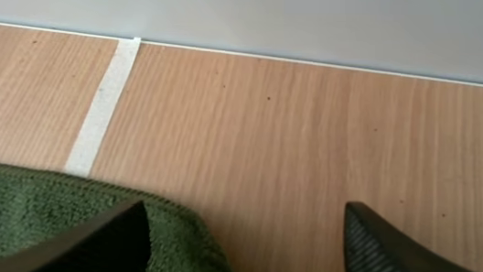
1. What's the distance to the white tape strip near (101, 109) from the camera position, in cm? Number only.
15.7
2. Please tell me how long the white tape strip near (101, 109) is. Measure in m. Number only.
0.066
